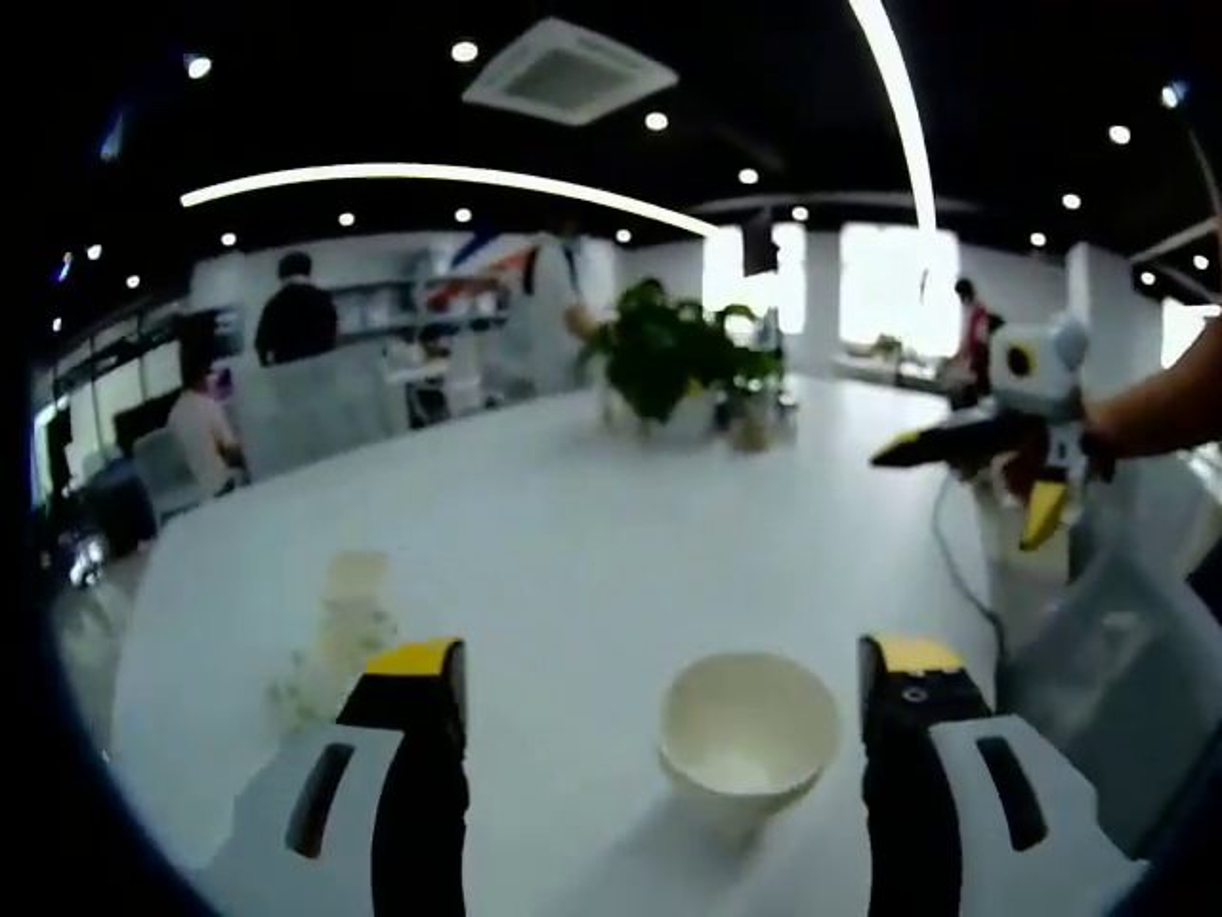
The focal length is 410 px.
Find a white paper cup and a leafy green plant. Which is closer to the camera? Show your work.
White paper cup: pixel (745, 707), depth ≈ 14.1 cm
Leafy green plant: pixel (663, 348), depth ≈ 64.9 cm
Compare the depths: 14.1 < 64.9
Answer: white paper cup
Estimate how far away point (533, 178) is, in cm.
305.4
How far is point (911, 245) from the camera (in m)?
3.747
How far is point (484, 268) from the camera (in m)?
4.749
